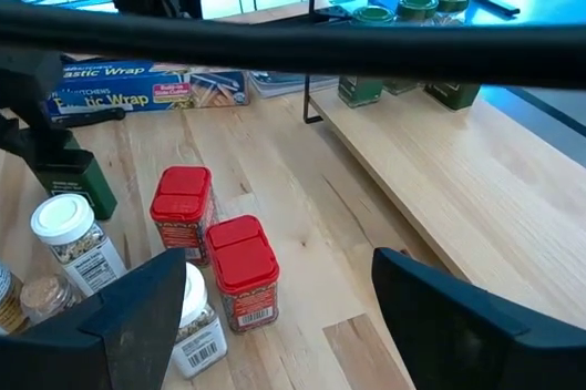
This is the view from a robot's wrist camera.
Input: Give me the depth of the white-lidded jar @ (67, 228).
(A) 27.2 centimetres
(B) 59.6 centimetres
Output: A
Input: Quick one: lateral offset from the jaws to the white-lidded jar @ (67, 228)?
(A) left by 14.8 centimetres
(B) right by 14.8 centimetres
Output: A
